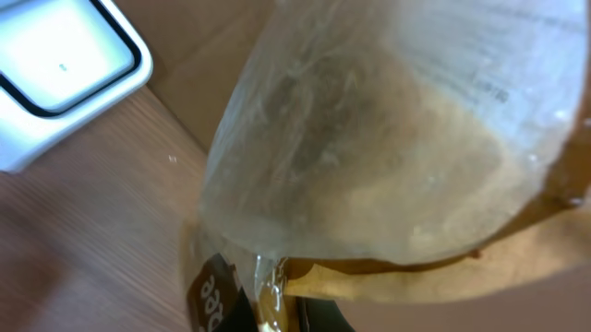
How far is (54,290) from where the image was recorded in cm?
22.3

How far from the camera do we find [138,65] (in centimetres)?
22.8

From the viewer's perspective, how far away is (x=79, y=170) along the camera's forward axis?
0.255 m

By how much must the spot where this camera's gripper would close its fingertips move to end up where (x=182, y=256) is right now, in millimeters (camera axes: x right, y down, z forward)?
(-112, 59, 209)

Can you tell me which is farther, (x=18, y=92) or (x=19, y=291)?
(x=19, y=291)

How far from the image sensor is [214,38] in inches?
10.60

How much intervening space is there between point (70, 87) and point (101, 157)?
0.281 ft

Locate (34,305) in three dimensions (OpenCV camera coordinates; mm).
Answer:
(-186, 102, 214)

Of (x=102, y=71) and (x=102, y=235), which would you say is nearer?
(x=102, y=71)

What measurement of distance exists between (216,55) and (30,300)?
0.241 m

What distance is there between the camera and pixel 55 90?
7.72 inches

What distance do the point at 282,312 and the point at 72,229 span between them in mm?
253

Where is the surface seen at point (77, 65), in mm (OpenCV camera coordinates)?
(-149, -68, 204)

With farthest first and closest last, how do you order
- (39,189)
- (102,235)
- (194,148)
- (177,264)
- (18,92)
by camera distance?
1. (194,148)
2. (177,264)
3. (102,235)
4. (39,189)
5. (18,92)

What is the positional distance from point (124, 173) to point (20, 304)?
0.393 feet

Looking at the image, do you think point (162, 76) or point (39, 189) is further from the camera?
point (162, 76)

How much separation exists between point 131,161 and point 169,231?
7.8 centimetres

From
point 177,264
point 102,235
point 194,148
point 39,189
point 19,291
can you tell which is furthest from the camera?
point 194,148

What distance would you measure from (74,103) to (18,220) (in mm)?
100

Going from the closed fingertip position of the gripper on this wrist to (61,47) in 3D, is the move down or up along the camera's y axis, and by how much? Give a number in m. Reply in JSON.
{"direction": "up", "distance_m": 0.114}

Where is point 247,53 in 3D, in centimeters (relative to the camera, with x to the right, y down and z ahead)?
(-4.1, -10.1, 26.9)

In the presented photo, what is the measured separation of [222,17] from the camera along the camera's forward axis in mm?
254

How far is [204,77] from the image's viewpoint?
0.983 ft

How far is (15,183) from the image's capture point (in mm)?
222

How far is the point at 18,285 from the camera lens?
0.211m

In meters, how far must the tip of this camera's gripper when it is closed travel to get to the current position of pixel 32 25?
0.229

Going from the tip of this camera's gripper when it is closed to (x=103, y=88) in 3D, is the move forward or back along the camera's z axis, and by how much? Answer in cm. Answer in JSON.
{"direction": "forward", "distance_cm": 11.8}
